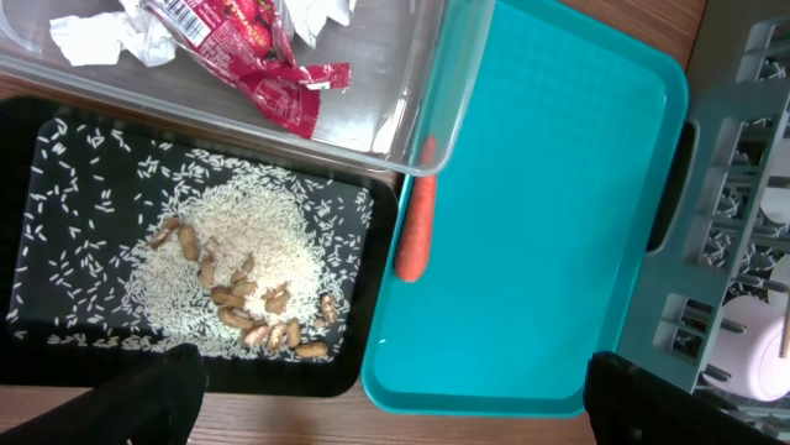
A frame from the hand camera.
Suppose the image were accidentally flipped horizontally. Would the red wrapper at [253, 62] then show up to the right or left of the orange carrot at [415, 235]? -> right
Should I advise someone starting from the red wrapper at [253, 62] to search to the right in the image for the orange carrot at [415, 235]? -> yes
